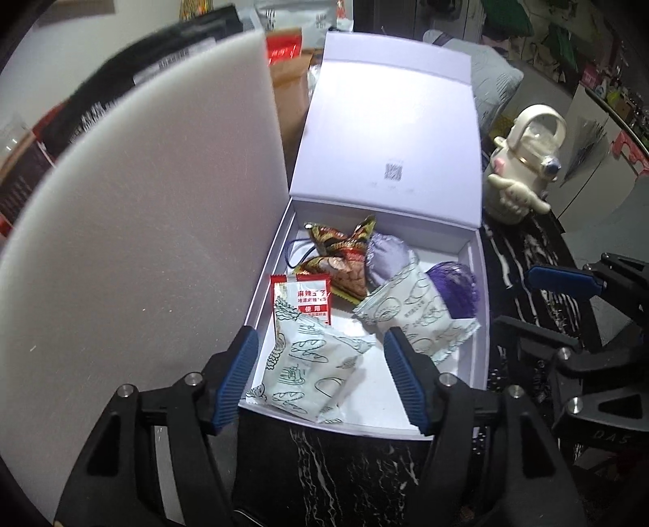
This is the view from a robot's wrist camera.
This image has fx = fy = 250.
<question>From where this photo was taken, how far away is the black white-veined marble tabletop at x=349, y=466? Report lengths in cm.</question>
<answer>18.7 centimeters</answer>
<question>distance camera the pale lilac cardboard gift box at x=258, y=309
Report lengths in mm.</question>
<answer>235 millimeters</answer>
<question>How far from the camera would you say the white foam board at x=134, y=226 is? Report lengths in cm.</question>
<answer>8.0 centimeters</answer>
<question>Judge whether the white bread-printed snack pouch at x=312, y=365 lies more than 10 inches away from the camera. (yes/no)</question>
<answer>no</answer>
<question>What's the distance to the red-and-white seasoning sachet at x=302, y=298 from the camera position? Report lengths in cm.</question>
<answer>24.4 centimeters</answer>
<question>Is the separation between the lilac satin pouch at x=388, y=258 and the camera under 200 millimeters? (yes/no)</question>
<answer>no</answer>
